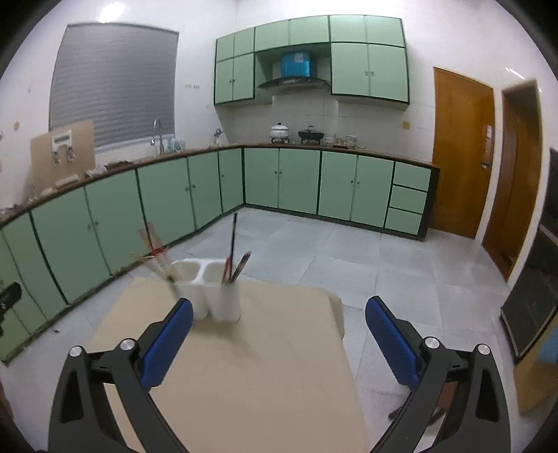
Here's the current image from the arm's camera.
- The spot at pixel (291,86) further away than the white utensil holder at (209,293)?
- Yes.
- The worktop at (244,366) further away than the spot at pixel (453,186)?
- No.
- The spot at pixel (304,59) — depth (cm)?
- 180.2 cm.
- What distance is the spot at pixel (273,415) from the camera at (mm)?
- 257 mm.
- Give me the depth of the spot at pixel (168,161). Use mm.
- 1498 mm.
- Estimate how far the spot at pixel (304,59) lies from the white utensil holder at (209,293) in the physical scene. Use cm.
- 258.4 cm.
